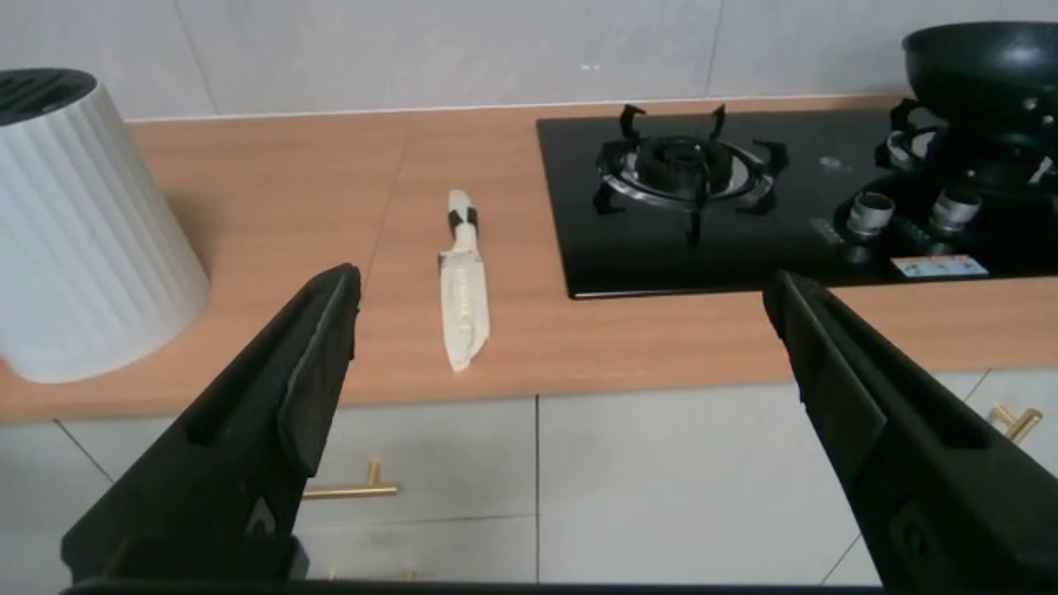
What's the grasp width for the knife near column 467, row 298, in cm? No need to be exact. I'd put it at 4cm.
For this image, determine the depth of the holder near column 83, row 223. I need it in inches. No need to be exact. Estimated at 15in.
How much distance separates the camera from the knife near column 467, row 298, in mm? Looks like 459mm.
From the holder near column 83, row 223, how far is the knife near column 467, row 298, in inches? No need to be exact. It comes to 11in.
